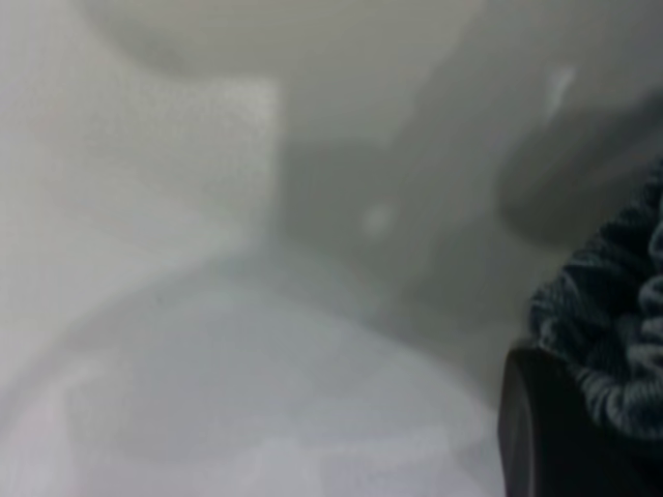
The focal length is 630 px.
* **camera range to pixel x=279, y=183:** 12.0 cm.
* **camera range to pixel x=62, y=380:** 12.4 cm.
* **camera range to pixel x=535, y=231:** 13.0 cm.
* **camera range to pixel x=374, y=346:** 13.2 cm.
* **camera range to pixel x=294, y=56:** 11.4 cm.
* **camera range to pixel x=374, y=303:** 12.9 cm.
